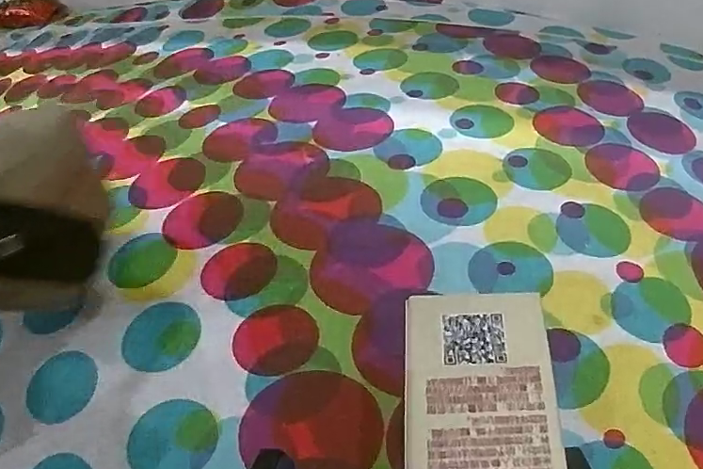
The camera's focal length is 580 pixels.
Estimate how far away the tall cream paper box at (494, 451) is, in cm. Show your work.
True size: about 2.8 cm
Edge pixels: (405, 453), (564, 451)
Apparent size = sqrt((564 - 405)^2 + (453 - 451)^2) = 159 px
Depth = focal length * true size / apparent size = 580 * 2.8 / 159 = 10.2 cm
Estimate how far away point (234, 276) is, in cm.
16.7
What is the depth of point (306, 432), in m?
0.135
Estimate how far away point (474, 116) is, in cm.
21.8
